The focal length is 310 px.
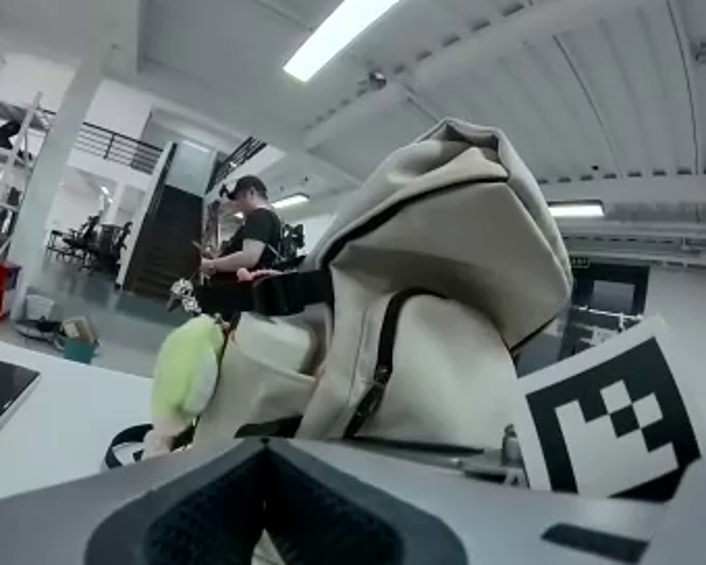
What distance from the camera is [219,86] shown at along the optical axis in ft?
9.070

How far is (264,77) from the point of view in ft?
8.497

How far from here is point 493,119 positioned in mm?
2574

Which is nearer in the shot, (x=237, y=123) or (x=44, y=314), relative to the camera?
(x=44, y=314)

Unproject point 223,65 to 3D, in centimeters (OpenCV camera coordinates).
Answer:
(-109.9, -208.3, 244.3)

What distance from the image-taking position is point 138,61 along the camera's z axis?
2150 mm

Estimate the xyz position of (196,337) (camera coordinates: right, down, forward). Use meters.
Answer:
(-0.117, 0.043, 0.215)

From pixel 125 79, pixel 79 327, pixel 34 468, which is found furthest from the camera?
pixel 125 79

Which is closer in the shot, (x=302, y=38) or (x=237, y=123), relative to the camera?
(x=302, y=38)

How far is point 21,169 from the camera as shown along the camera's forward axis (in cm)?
167.0

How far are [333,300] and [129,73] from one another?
3.598 m

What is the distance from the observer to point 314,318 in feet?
0.758

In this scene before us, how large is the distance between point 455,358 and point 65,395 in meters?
0.442

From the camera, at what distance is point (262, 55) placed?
2.287 m

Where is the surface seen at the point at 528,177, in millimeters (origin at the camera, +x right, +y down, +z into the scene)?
(135, -77, 232)

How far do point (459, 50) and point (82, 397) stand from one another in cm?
249.6

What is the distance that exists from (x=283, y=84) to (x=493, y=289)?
3.105m

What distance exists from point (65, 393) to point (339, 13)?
1.939m

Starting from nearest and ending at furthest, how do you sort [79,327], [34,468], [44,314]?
[34,468], [79,327], [44,314]

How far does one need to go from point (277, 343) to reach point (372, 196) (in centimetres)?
12.7

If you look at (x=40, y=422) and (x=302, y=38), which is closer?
(x=40, y=422)

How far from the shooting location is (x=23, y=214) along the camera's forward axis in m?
1.700

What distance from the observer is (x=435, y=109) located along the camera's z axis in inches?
104.45
